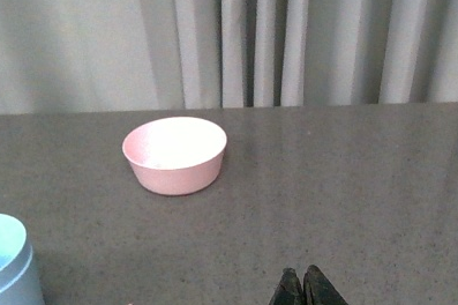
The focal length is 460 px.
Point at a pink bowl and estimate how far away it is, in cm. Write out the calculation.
Location: (174, 154)
Edges: (125, 155), (223, 155)
Apparent size = 223 - 125 = 98 px
Actual size ≈ 11.3 cm
Distance = focal length * actual size / apparent size = 460 * 11.3 / 98 = 53.0 cm
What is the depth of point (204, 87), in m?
0.689
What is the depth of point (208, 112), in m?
0.695
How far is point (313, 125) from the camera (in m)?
0.666
